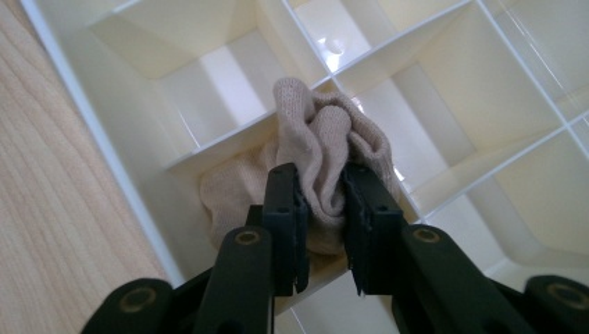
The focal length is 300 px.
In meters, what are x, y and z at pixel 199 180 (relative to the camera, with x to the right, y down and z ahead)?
(-0.039, 0.006, 0.124)

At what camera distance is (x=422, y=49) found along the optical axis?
0.14 m

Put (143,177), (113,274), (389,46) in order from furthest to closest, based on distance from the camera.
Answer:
(113,274) → (389,46) → (143,177)

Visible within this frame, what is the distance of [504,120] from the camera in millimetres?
127

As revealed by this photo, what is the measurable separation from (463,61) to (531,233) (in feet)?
0.30

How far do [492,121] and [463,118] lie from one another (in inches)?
0.68

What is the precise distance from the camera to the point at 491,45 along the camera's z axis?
0.379ft

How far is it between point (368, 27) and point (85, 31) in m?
0.13

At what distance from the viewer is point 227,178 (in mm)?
118

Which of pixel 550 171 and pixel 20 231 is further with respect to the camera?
pixel 20 231

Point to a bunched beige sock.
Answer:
(316,148)

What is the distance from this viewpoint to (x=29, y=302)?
137mm

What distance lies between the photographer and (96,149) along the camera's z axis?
5.79 inches

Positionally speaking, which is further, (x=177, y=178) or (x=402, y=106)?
(x=402, y=106)

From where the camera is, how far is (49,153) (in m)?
0.15

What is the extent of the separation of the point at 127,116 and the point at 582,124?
0.21 meters

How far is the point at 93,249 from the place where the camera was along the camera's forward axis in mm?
141

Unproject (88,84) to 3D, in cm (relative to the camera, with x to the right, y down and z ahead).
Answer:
(-5.2, -2.1, 7.6)
